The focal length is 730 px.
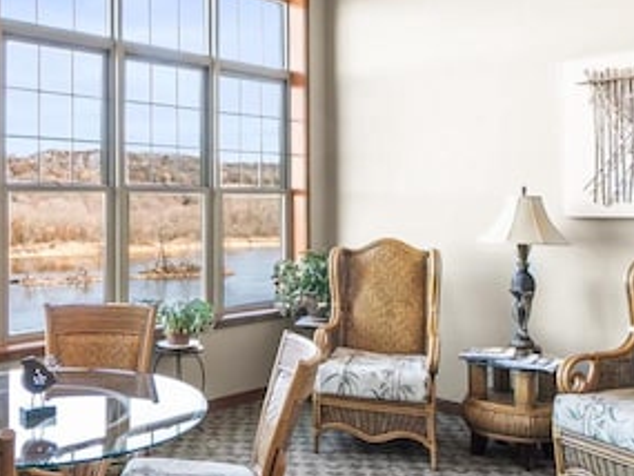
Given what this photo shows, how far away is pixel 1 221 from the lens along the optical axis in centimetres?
380

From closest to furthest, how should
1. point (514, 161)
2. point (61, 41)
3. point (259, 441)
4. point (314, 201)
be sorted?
1. point (259, 441)
2. point (61, 41)
3. point (514, 161)
4. point (314, 201)

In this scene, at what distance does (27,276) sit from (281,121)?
244cm

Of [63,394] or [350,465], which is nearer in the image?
[63,394]

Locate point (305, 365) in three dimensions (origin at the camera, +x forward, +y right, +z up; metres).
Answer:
(2.25, -0.04, -0.38)

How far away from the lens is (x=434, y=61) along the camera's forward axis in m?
5.20

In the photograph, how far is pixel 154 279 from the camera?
15.6 feet

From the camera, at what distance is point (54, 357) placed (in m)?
3.09

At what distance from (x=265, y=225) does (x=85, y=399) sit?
10.3 feet

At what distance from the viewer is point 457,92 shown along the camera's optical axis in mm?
5100

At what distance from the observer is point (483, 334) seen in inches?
199

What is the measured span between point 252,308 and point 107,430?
3.24 meters

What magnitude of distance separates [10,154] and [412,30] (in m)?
2.97

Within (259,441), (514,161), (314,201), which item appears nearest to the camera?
(259,441)

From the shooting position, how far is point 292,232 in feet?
18.8

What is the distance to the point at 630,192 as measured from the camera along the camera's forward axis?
4372 mm

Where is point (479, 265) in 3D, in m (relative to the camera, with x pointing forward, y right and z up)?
(5.06, 1.02, -0.17)

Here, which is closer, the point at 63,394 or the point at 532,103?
the point at 63,394

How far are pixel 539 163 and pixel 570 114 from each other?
0.34 meters

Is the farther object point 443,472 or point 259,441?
point 443,472

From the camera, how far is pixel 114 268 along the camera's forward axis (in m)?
4.48

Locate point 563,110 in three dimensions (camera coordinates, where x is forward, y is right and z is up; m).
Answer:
(4.63, 1.43, 0.77)

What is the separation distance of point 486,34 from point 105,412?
368cm
